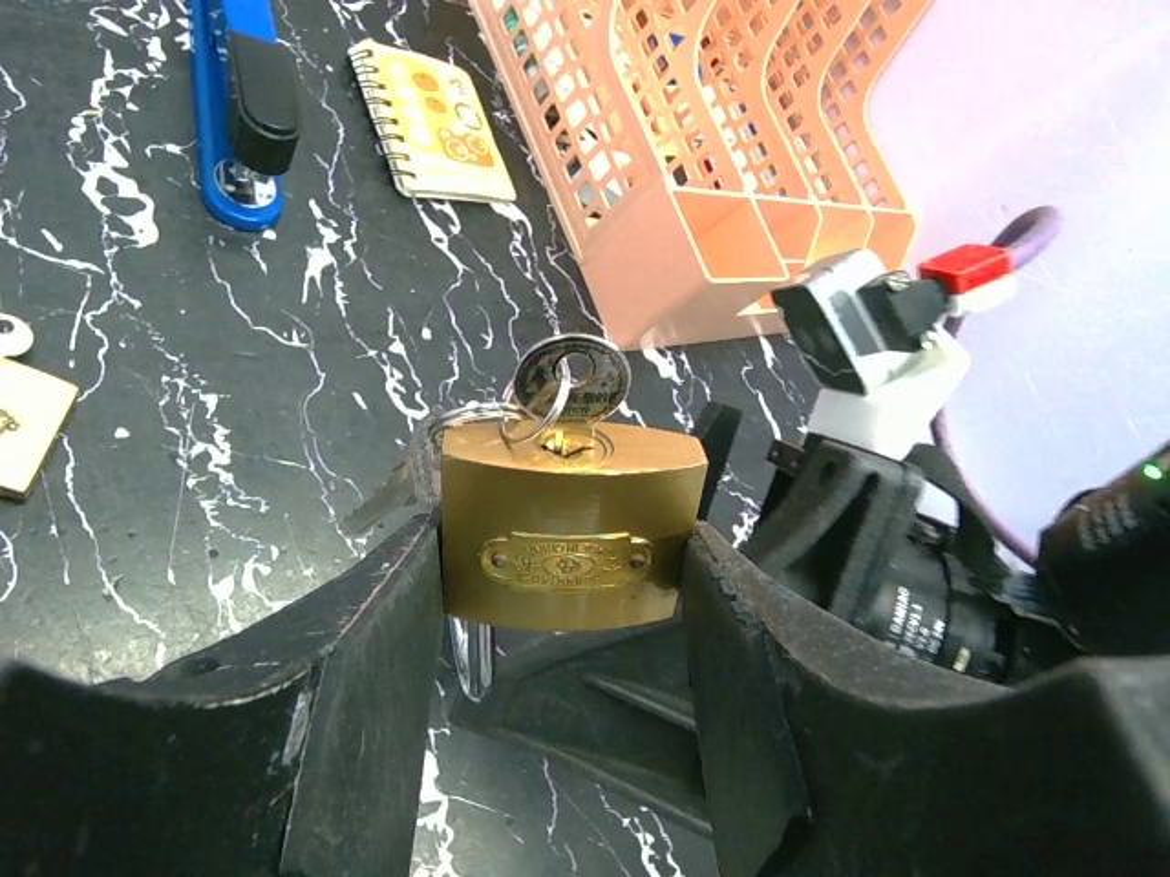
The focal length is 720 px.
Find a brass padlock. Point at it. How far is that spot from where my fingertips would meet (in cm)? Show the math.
Where the fingertips would meet: pixel (562, 534), depth ≈ 14.9 cm
Brass padlock: pixel (567, 525), depth ≈ 12.7 cm
Ahead = object depth − fingertip depth = 12.7 − 14.9 = -2.2 cm
Right of the fingertips ≈ 0.1 cm
Down from the fingertips ≈ -0.4 cm
Distance = √(ahead² + right² + down²) = √((-2.2)² + 0.1² + (-0.4)²) = 2.2 cm
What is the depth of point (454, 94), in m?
0.455
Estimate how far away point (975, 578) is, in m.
0.219
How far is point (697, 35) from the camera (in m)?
0.477
